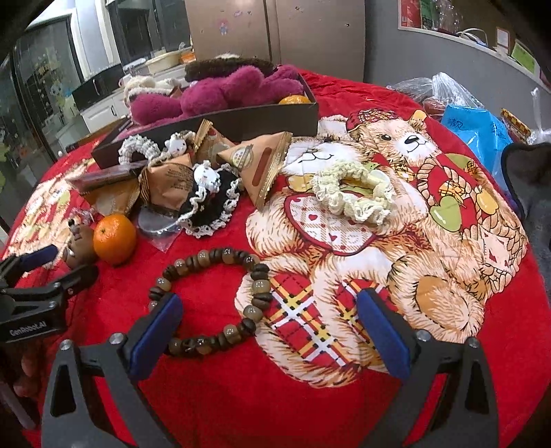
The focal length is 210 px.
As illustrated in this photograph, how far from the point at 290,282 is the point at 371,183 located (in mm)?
103

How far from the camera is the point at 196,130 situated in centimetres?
20.5

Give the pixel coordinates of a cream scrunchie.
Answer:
(351, 191)

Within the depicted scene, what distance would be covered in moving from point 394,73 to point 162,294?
1.15 metres

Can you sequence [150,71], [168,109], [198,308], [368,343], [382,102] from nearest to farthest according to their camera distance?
1. [368,343]
2. [198,308]
3. [168,109]
4. [382,102]
5. [150,71]

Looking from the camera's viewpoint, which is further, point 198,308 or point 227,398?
point 198,308

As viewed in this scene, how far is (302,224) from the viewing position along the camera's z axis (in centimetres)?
14.0

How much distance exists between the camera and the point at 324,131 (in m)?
0.22

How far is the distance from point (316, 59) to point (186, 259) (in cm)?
116.8

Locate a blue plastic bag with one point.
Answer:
(475,134)

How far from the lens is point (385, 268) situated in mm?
114

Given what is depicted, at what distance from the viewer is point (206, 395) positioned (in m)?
0.08

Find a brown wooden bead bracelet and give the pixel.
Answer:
[210,300]

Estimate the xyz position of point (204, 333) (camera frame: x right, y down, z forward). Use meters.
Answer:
(-0.036, 0.057, 0.103)

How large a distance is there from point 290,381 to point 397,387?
0.06 metres

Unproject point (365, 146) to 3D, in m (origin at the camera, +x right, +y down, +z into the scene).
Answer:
(0.104, -0.090, 0.200)

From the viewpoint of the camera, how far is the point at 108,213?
14.4 cm

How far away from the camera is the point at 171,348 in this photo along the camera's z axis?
9.2cm

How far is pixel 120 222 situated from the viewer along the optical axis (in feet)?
0.42
